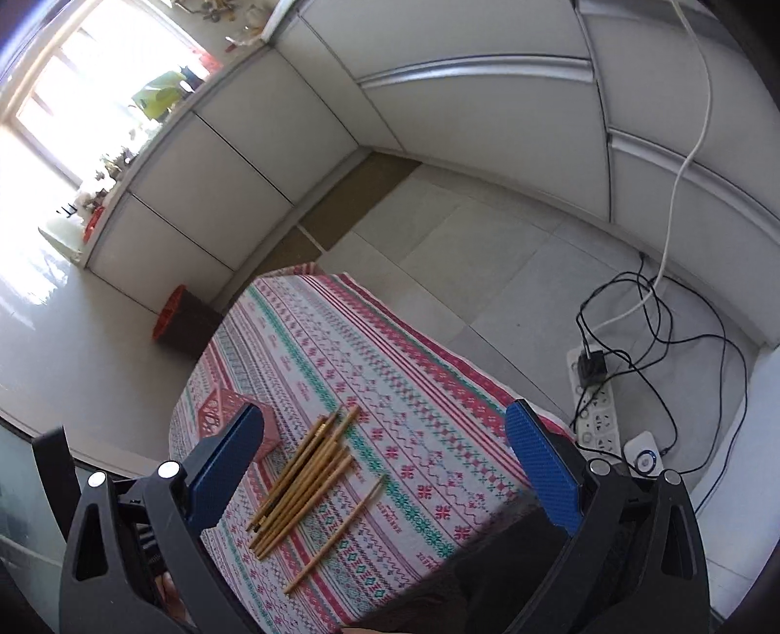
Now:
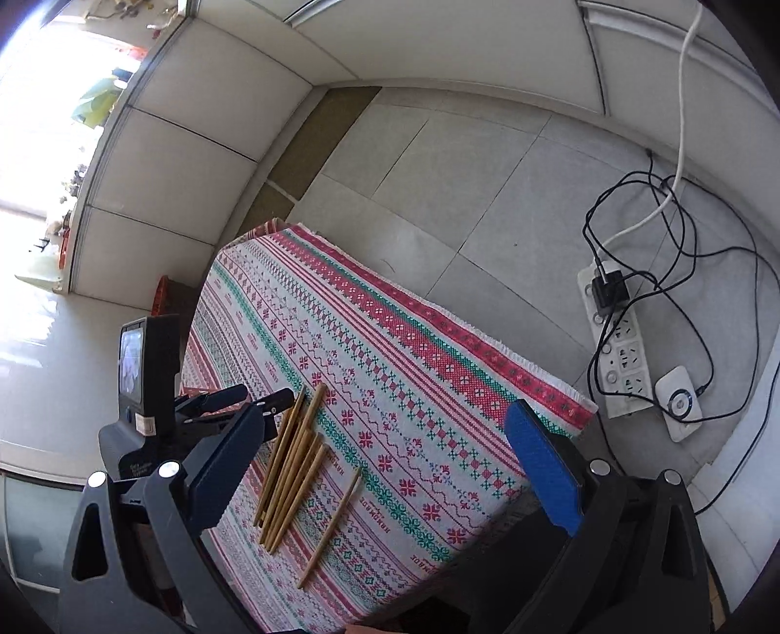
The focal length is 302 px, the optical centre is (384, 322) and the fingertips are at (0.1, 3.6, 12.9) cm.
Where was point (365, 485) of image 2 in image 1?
[384, 490]
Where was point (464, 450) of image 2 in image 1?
[477, 460]
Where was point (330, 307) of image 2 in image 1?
[374, 346]
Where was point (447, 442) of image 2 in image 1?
[463, 454]
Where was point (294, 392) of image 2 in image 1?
[326, 411]
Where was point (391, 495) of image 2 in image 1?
[408, 499]
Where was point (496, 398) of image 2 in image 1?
[504, 423]
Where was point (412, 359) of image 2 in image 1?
[442, 391]
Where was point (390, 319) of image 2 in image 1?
[426, 361]
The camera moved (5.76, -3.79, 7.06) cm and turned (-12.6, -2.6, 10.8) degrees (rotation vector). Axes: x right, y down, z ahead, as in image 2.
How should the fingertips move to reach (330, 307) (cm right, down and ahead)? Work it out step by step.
Match in image 1: (374, 346)
Lens distortion: small
Corrected for the turn = (374, 346) rotated by (12.6, 2.6, -10.8) degrees = (386, 280)
Disparity in x = 386 − 330 = 56 px
Pixels from centre = 386 − 384 = 2 px
Depth = (focal length × move right − pixels from centre × move ahead) / disparity = (302 × 5.76 − 2 × 7.06) / 56 = (1739.52 − 14.12) / 56 = 1725.4 / 56 = 30.8 cm
Right of the camera ≈ -5.7 cm
Down from the camera ≈ -1.5 cm
From the fingertips = (right, down, depth) − fingertips = (-5.7, -1.5, 30.8) − (0.1, 3.6, 12.9) = (-5.8, -5.1, 17.9) cm
Between the fingers? no
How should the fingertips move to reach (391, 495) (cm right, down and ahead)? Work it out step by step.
Match in image 1: (408, 499)
Lens distortion: noticeable, but triangulation still works here
Corrected for the turn = (408, 499) rotated by (12.6, 2.6, -10.8) degrees = (443, 412)
Disparity in y = 412 − 495 = -83 px
Pixels from centre = 412 − 322 = 90 px
Depth = (focal length × move down − pixels from centre × move ahead) / disparity = (302 × (-3.79) − 90 × 7.06) / (-83) = (-1144.58 − 635.4) / (-83) = -1779.98 / (-83) = 21.4 cm
Right of the camera ≈ 0.5 cm
Down from the camera ≈ 13.9 cm
From the fingertips = (right, down, depth) − fingertips = (0.5, 13.9, 21.4) − (0.1, 3.6, 12.9) = (0.4, 10.3, 8.5) cm
Between the fingers? no
